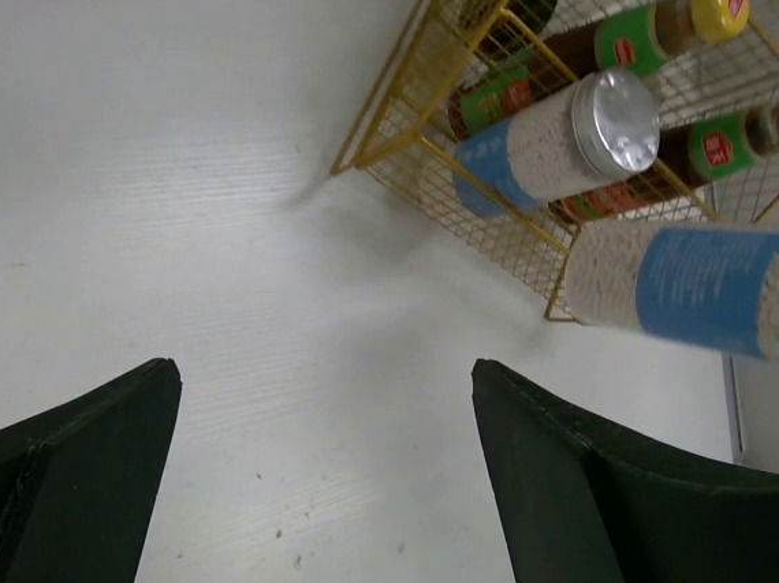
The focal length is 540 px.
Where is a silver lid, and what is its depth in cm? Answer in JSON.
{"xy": [617, 127], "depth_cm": 27.2}
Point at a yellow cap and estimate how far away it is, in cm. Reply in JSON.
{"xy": [731, 4], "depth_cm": 25.5}
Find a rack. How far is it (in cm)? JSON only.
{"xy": [401, 141], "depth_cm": 31.5}
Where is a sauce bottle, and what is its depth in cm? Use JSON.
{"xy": [640, 38], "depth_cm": 28.2}
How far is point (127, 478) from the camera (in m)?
0.12
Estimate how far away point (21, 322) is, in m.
0.32
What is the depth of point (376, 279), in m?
0.42
